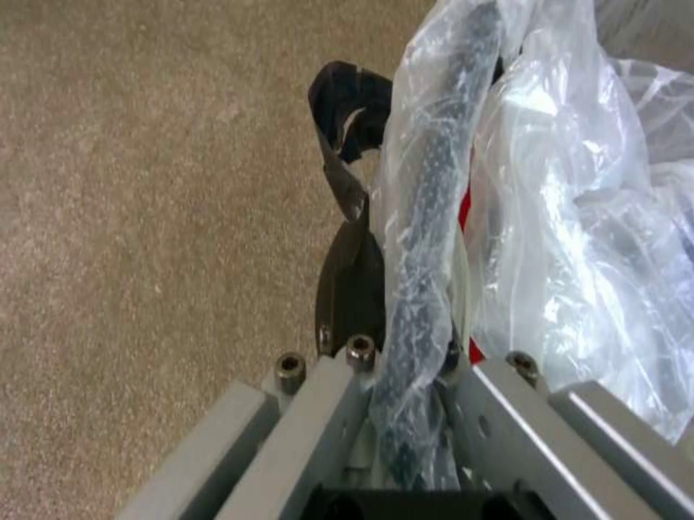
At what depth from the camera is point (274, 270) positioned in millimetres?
377

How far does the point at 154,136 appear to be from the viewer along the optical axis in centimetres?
38.5

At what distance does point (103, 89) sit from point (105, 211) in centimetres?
10.9

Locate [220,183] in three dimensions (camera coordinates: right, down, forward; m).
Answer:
(-0.137, -0.064, 0.388)

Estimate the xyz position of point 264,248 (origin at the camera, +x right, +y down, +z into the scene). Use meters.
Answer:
(-0.087, -0.010, 0.381)

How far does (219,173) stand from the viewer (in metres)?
0.390

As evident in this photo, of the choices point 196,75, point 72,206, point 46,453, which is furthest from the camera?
point 196,75

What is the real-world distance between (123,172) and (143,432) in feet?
0.658

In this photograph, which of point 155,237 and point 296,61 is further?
point 296,61

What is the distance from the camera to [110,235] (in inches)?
13.80

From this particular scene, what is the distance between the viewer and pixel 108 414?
1.030 ft

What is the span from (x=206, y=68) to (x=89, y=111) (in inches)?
5.05

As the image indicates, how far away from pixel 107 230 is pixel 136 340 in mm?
91

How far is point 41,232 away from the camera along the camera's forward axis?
33.8 cm

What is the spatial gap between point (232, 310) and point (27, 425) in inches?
7.17

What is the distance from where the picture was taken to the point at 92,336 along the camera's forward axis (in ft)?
1.069

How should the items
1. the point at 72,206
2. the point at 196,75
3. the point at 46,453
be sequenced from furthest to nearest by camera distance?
1. the point at 196,75
2. the point at 72,206
3. the point at 46,453

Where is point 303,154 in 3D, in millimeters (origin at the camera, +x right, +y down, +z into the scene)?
(-49, -93, 417)

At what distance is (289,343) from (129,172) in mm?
217

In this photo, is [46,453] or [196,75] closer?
[46,453]

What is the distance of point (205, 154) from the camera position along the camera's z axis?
1.287 ft

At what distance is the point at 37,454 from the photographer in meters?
0.296

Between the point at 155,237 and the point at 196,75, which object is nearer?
the point at 155,237
